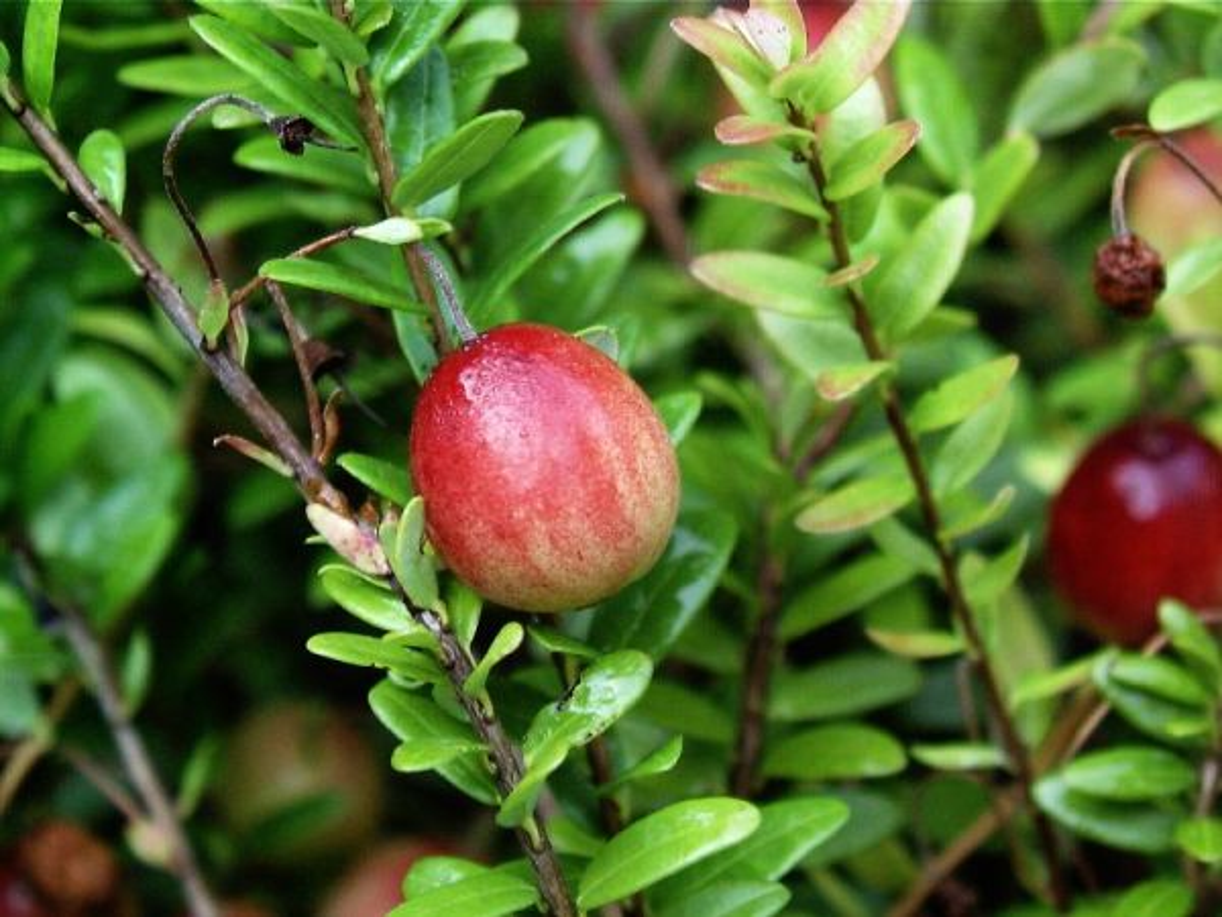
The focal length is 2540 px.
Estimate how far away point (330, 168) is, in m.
0.17
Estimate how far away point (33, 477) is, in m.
0.20
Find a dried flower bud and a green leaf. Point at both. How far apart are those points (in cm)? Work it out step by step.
Dried flower bud: pixel (1129, 276), depth ≈ 16.5 cm
Green leaf: pixel (664, 846), depth ≈ 15.0 cm
Gap across the image ≈ 4.6 cm
Depth gap = 16.5 − 15.0 = 1.5 cm
Total distance = √(gap across the image² + depth gap²) = √(4.6² + 1.5²) = 4.8 cm
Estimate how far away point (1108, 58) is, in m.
0.19
